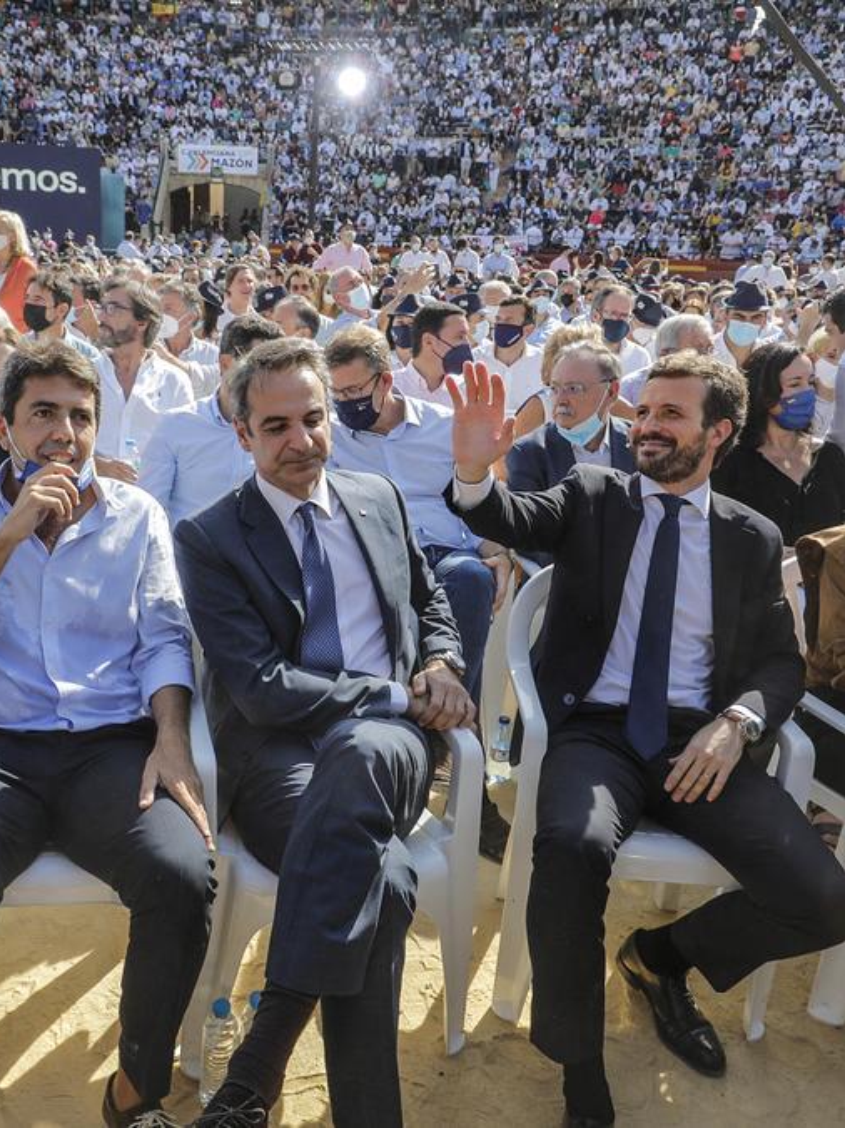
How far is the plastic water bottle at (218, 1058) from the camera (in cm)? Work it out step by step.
Edges: (217, 998), (204, 1107)
True span ≈ 25.7 cm
Apparent span = √((217 − 204)² + (1107 − 998)²) = 110 px
Focal length ≈ 1040 px
Depth = focal length × true span / apparent span = 1040 × 25.7 / 110 = 243.0 cm
